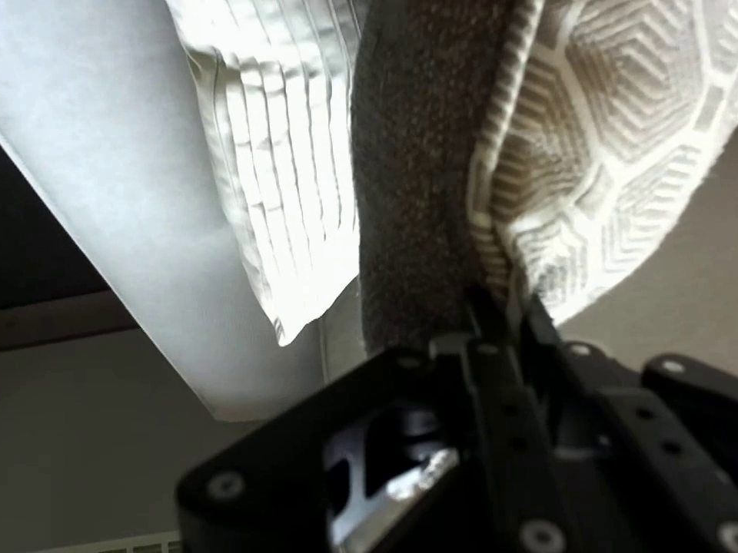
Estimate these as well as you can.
Estimate the camera's range to the surface at column 295, row 206. (in centimeters) Roughly is fine.
roughly 45cm
For my depth test, please say which of the white pillow @ column 283, row 153 and the beige pillow @ column 605, row 130 is the farther object.
the white pillow
Distance of the surface at column 619, row 432 relative to the white pillow @ column 283, row 153 (centimeters)? Roughly is fine.
roughly 36cm
Is the surface at column 448, row 173 more than 8cm from where the picture was taken?
yes
Say the depth of the surface at column 470, row 136. (in centimeters) Roughly is fine.
roughly 16cm
As seen in the photo, which lies farther from the camera: the surface at column 56, row 323 or the surface at column 619, row 432?
the surface at column 56, row 323
Does the surface at column 526, row 440 sit beyond the 5cm mark from the camera?
yes
